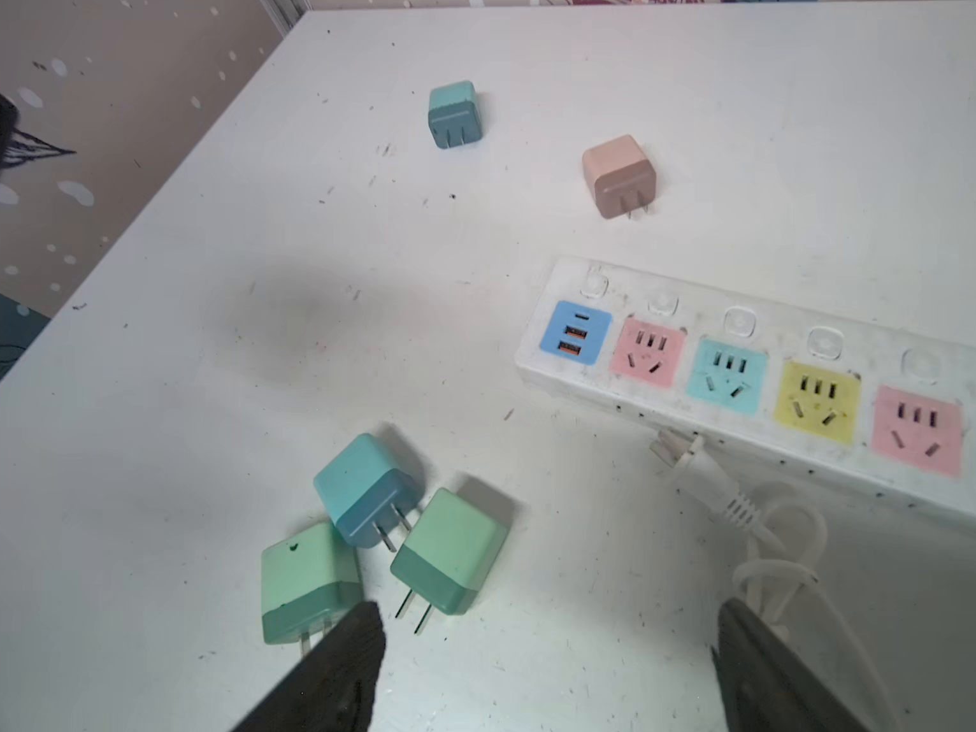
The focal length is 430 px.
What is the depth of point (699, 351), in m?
0.230
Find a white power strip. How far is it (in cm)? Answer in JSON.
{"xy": [801, 389], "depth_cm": 21.3}
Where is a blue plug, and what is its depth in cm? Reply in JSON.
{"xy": [366, 485], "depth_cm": 23.2}
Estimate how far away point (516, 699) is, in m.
0.203
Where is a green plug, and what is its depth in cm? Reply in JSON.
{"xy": [449, 552], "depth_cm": 21.1}
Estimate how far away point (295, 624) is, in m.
0.209
